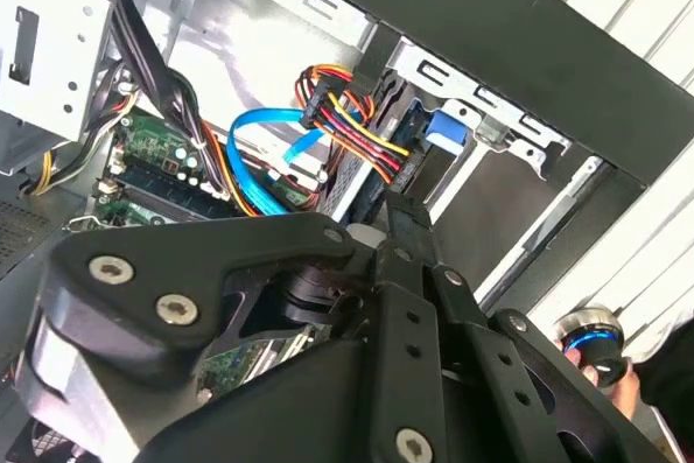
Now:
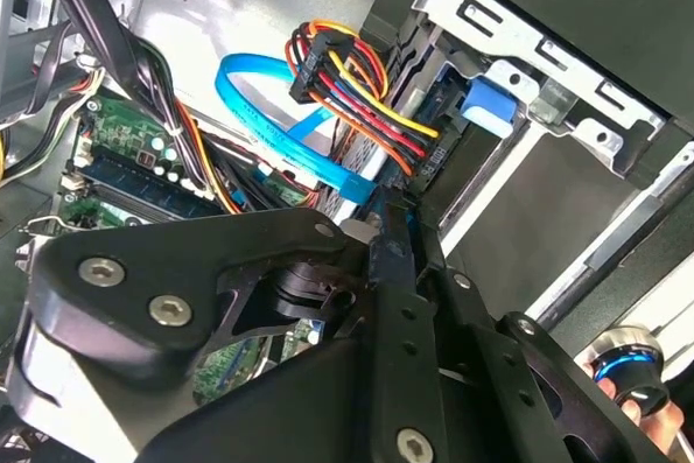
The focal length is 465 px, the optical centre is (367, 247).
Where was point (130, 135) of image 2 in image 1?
[156, 146]
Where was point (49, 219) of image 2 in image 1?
[84, 219]
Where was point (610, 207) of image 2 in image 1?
[540, 203]
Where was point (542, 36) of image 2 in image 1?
[478, 85]
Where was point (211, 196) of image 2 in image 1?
[227, 197]
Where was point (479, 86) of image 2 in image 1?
[439, 116]
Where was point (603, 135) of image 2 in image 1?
[531, 151]
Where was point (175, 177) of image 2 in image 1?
[195, 182]
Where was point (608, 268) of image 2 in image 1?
[539, 250]
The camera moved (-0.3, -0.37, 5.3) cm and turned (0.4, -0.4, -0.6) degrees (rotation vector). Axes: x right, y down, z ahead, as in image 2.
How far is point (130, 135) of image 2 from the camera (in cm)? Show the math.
In image 1: (156, 146)
Lens distortion: small
Without the rotation = (156, 146) rotated by (-0.4, 0.4, 0.6) degrees = (161, 148)
Parallax in x = 161 - 130 = 31 px
Pixels from centre = 161 - 367 = -206 px
Depth = (focal length * move right - pixels from centre * move ahead) / parallax = (465 * (-0.3) - (-206) * 5.3) / 31 = (-139.5 - (-1091.8)) / 31 = 952.3 / 31 = 30.7 cm
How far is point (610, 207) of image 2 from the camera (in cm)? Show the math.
In image 1: (540, 203)
Lens distortion: small
Without the rotation = (540, 203) rotated by (-0.4, 0.4, 0.6) degrees = (544, 208)
Parallax in x = 544 - 610 = -66 px
Pixels from centre = 544 - 367 = 177 px
Depth = (focal length * move right - pixels from centre * move ahead) / parallax = (465 * (-0.3) - 177 * 5.3) / (-66) = (-139.5 - 938.1) / (-66) = -1077.6 / (-66) = 16.3 cm
